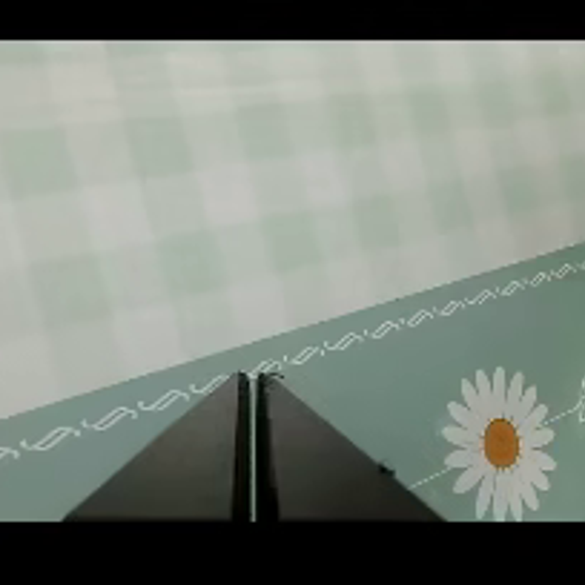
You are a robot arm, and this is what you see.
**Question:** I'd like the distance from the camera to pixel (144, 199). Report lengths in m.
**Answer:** 0.421

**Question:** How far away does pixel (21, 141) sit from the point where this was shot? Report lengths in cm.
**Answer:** 38.8

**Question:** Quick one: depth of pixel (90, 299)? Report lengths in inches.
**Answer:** 15.6

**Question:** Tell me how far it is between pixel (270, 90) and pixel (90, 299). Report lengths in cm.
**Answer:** 19.4

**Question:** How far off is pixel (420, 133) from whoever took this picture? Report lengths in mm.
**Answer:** 541

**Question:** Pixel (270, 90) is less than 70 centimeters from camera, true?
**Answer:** yes

